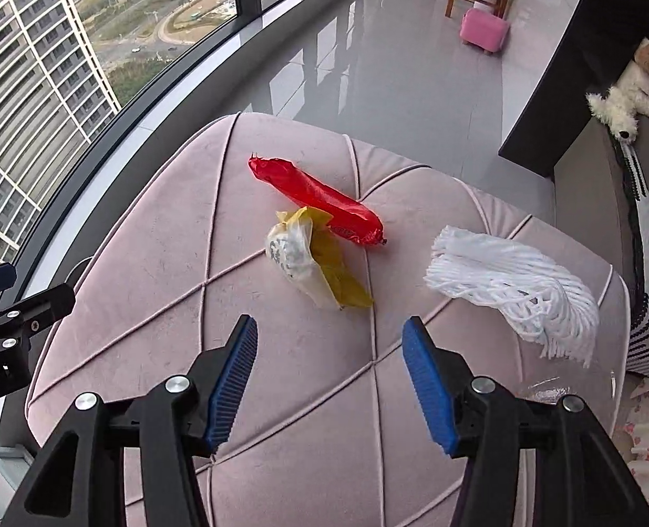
(1) distance from camera to pixel (x=156, y=270) in centimetres? Format: JSON
Solution: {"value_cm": 25.8}
(2) the red plastic wrapper located at (x=320, y=198) vs the crumpled yellow-and-white bag located at (x=308, y=262), which is further away
Format: JSON
Solution: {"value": "red plastic wrapper"}
(3) Depth reading at pixel (x=220, y=48) in centimetres? Format: JSON
Solution: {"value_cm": 111.6}
(4) I want to know how far the pink tufted ottoman located at (x=277, y=430) is from the camera. (Unit: centimetres) Format: JSON
Solution: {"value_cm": 21.2}
